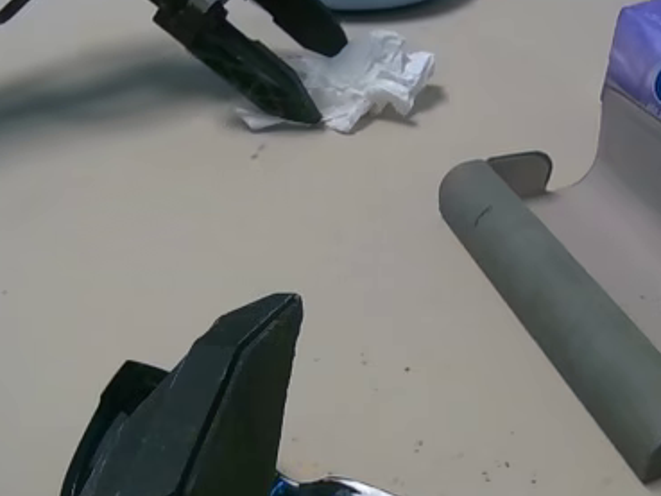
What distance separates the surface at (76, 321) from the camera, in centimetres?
Roughly 26.7 cm.
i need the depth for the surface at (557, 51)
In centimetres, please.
Looks like 45.5 cm.
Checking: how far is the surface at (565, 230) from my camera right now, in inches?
11.9 in from the camera.
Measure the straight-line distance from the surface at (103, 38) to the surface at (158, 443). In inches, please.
Approximately 16.8 in.
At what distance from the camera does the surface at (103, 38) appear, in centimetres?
Somewhere near 46.5 cm.
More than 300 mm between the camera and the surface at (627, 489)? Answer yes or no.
No
